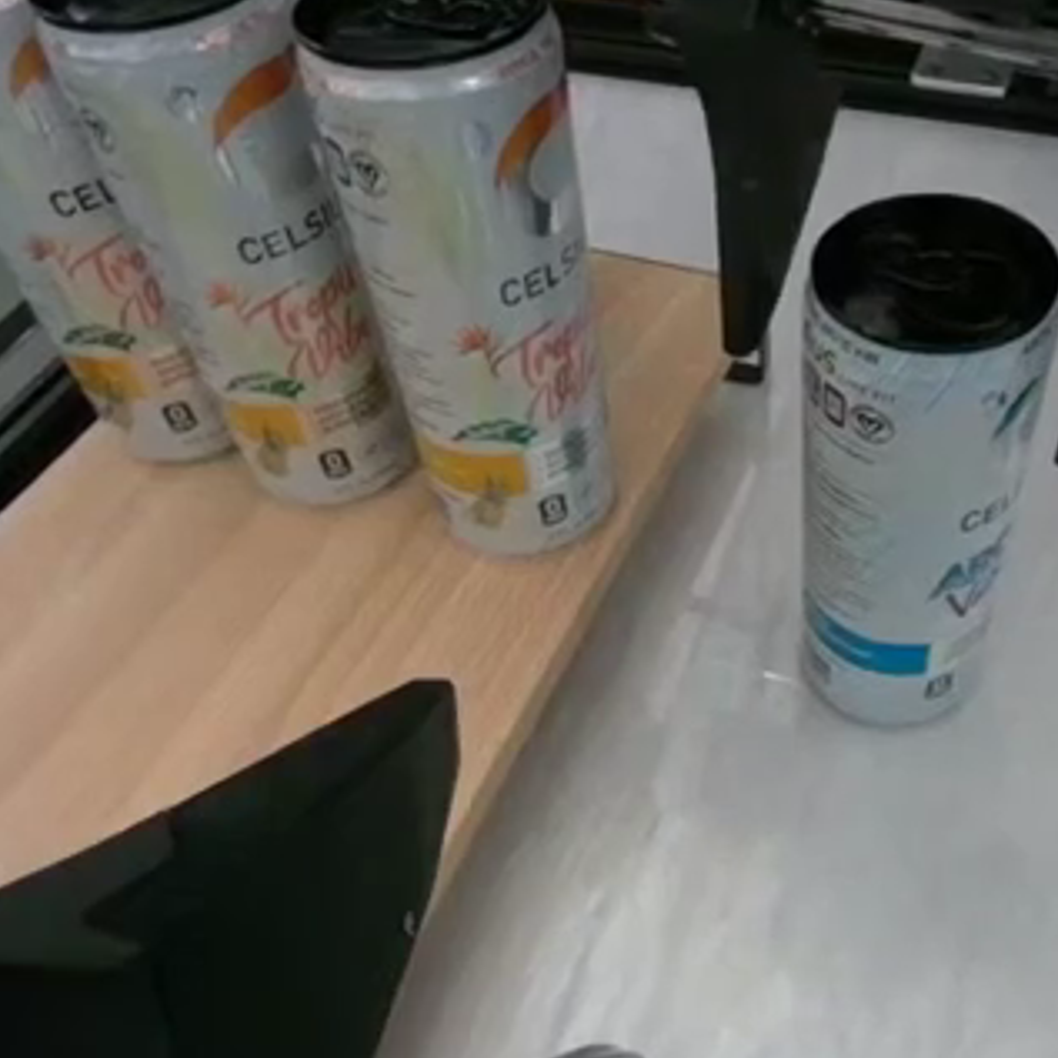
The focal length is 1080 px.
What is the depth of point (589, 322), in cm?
28.2
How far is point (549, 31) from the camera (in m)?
0.226
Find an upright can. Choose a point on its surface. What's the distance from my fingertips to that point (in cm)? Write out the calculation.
Where the fingertips would meet: pixel (794, 723), depth ≈ 11.0 cm
Upright can: pixel (922, 455), depth ≈ 24.0 cm
Ahead = object depth - fingertip depth = 24.0 - 11.0 = 13.0 cm
Right of the fingertips ≈ 4.1 cm
Down from the fingertips ≈ -3.7 cm
Straight-line distance = √(ahead² + right² + down²) = √(13.0² + 4.1² + (-3.7)²) = 14.1 cm
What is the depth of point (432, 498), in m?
0.345
